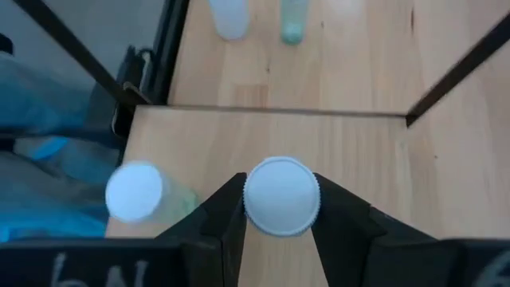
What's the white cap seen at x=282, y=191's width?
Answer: 2.6 cm.
